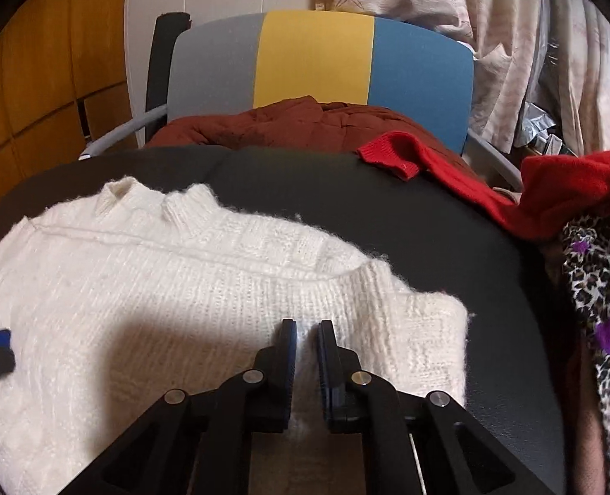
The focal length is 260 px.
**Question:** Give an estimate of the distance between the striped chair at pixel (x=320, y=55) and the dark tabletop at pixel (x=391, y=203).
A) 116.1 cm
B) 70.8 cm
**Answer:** B)

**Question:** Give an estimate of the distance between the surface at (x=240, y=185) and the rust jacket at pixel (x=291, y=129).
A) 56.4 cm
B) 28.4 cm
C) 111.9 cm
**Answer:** B)

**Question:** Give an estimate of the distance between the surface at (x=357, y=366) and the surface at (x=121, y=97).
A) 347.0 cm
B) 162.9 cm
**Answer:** B)

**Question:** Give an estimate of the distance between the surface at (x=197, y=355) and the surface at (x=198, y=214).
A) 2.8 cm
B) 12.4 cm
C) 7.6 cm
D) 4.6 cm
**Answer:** B)

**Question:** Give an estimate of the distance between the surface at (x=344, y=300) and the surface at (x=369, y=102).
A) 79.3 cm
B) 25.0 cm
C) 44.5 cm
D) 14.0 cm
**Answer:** A)

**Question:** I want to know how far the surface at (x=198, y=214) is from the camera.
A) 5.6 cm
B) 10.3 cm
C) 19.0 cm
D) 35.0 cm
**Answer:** C)

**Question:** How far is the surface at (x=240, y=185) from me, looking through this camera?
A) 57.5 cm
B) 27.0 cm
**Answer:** B)

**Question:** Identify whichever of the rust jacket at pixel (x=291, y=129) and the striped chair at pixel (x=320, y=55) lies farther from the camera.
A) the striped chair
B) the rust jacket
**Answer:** A)

